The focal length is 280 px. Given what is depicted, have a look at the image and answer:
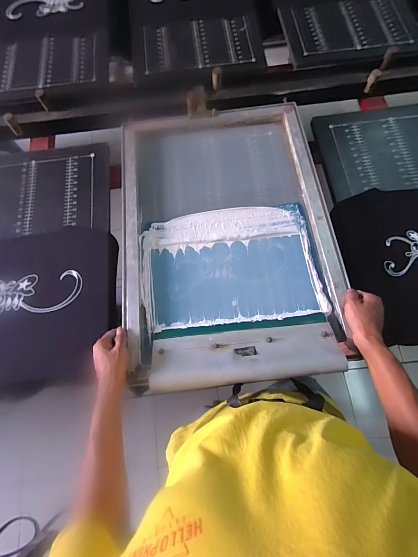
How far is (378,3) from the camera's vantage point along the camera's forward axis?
0.877m

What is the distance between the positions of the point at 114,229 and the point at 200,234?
223mm

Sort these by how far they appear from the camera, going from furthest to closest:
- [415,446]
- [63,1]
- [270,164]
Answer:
[63,1] > [270,164] > [415,446]

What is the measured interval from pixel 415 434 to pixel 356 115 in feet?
2.551

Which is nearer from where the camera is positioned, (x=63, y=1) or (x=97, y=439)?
(x=97, y=439)

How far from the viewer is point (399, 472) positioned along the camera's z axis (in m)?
0.268

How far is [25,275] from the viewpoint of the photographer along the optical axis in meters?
0.660

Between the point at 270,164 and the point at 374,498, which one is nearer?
the point at 374,498

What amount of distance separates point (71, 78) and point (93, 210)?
44.7cm

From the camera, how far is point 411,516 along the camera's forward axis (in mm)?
214

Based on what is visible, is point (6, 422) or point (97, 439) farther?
point (6, 422)

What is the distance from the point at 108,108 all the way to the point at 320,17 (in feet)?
2.310

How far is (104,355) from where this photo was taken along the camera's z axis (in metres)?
0.504

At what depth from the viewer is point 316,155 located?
745mm

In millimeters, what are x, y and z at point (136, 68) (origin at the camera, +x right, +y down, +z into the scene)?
(-212, -617, 837)

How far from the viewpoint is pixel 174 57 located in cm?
84.2

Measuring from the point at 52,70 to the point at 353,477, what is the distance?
1156 mm

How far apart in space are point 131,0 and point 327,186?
89.8 centimetres

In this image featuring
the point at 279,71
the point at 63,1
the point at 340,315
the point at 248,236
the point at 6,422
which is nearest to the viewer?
the point at 340,315

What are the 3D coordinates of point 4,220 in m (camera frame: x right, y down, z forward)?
(-0.507, -0.145, 0.706)

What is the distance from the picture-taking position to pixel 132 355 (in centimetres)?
54.7

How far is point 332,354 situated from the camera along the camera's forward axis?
0.507 meters

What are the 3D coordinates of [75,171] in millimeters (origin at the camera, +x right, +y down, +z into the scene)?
(-348, -279, 744)
